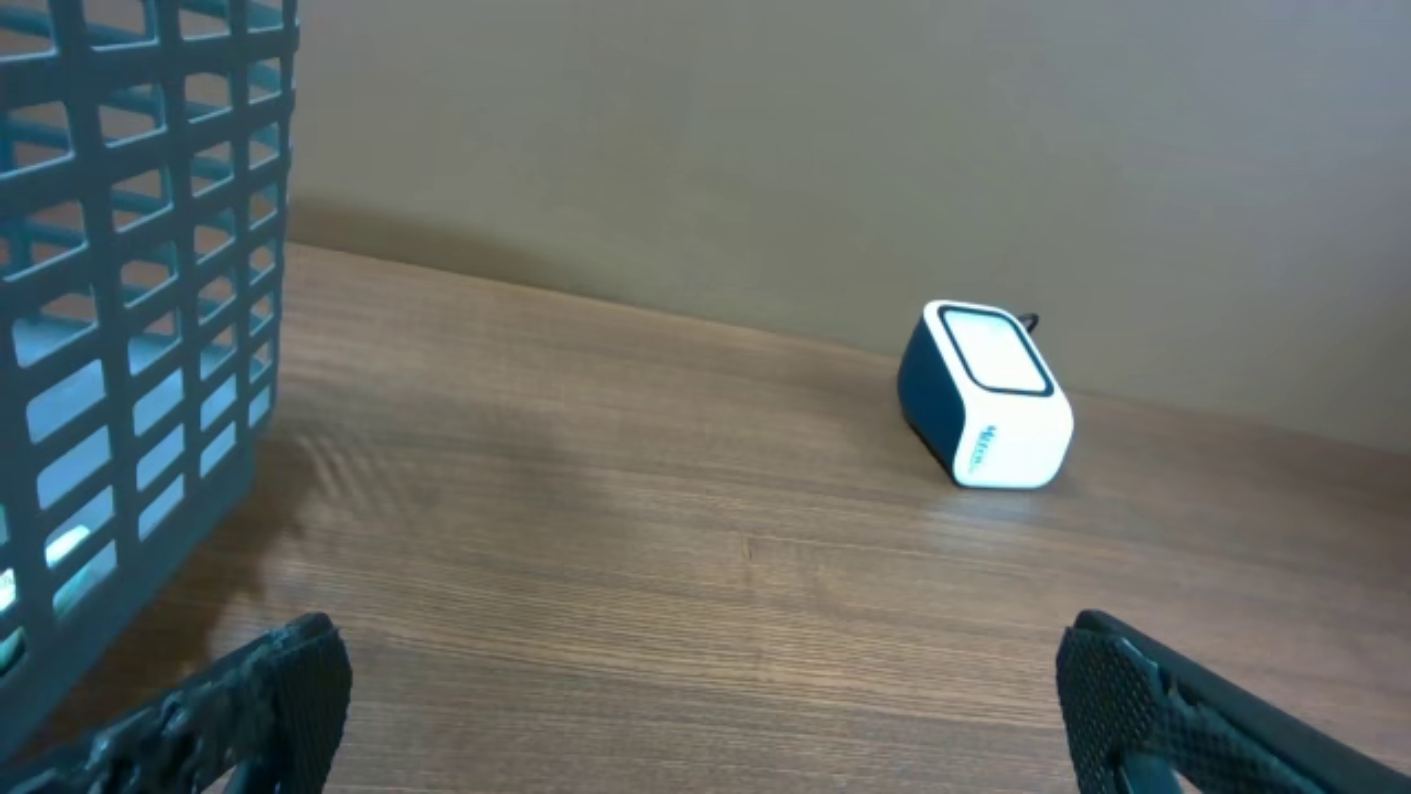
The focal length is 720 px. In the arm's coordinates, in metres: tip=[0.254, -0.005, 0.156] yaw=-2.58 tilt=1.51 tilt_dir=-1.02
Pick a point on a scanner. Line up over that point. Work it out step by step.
Scanner: at (986, 393)
Going straight down, the gripper lands: below the image
Error right in the image ≈ 0.212 m
Error up in the image ≈ 0.344 m
Image right, in the arm's axes = (cos(yaw), sin(yaw)) = (cos(-2.58), sin(-2.58)) = (-0.846, -0.533)
Image up, in the arm's axes = (-sin(yaw), cos(yaw)) = (0.533, -0.846)
Move = error right × image right + error up × image up = 0.212 × (-0.846, -0.533) + 0.344 × (0.533, -0.846) = (0.004, -0.404) m
Target = tip + move = (0.254, -0.005) + (0.004, -0.404) = (0.258, -0.409) m
Distance to move = √(0.004² + (-0.404)²) = 0.404 m
Already lined up (within 0.02 m)? 0.404 ≥ 0.02, so no
